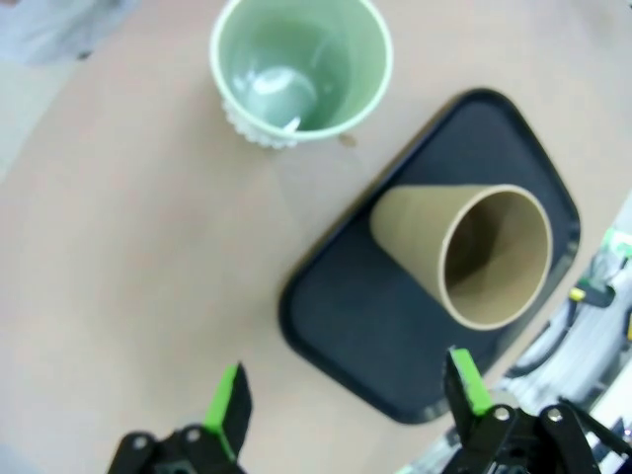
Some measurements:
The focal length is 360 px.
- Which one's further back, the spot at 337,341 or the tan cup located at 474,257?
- The spot at 337,341.
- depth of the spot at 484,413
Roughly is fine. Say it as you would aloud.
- Nine centimetres.
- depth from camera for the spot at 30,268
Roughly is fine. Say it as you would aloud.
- Twenty-eight centimetres.
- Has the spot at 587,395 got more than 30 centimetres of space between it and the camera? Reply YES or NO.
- YES.
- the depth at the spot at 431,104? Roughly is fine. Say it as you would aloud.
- Thirty-two centimetres.
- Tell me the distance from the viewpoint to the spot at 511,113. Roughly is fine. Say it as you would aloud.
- Thirty-three centimetres.
